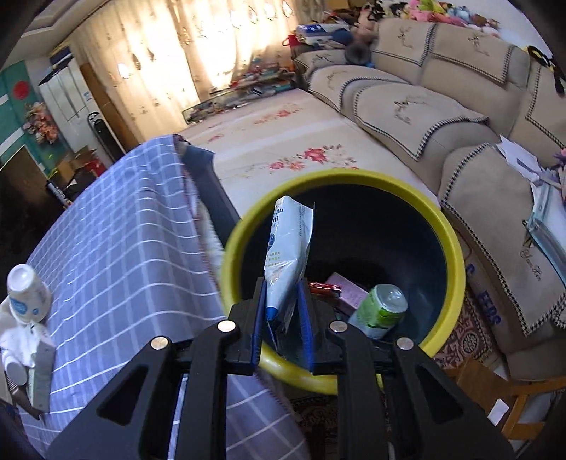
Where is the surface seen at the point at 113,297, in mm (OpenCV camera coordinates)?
(-159, 62, 154)

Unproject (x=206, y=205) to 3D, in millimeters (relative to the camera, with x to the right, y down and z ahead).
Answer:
(-169, -59, 469)

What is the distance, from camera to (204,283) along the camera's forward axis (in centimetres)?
21.0

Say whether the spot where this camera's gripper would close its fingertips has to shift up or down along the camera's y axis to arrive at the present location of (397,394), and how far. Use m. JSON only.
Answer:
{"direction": "down", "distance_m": 0.017}

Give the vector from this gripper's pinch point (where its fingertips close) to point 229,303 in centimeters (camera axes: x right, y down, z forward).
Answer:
(-4.6, 2.6, 5.0)

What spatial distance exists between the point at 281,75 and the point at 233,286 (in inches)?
94.96

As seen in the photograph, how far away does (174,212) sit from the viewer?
10.41 inches

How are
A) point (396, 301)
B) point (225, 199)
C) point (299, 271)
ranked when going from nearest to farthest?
point (299, 271)
point (396, 301)
point (225, 199)

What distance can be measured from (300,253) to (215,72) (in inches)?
107.47

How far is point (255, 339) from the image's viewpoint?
2.91 inches

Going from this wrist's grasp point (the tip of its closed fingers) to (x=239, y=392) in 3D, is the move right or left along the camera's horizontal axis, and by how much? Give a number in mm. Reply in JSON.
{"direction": "left", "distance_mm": 33}

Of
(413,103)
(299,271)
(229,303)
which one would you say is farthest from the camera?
(413,103)

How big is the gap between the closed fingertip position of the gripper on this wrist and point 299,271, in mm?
17

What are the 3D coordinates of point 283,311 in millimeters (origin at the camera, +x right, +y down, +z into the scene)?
(1, 42, 109)

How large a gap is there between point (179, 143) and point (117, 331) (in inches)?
13.30

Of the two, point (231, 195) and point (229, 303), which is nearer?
point (229, 303)

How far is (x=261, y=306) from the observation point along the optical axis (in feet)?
0.311

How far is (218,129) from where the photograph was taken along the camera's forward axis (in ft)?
5.526

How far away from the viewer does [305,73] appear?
1.534 m

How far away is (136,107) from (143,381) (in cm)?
295.3

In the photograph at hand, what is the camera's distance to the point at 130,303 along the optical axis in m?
0.147

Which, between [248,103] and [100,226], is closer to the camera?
[100,226]

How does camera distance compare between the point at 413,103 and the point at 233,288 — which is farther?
the point at 413,103

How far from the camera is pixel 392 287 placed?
26.5 cm

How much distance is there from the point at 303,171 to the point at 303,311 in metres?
0.998

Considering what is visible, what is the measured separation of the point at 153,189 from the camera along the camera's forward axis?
10.33 inches

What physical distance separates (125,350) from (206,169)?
40.9cm
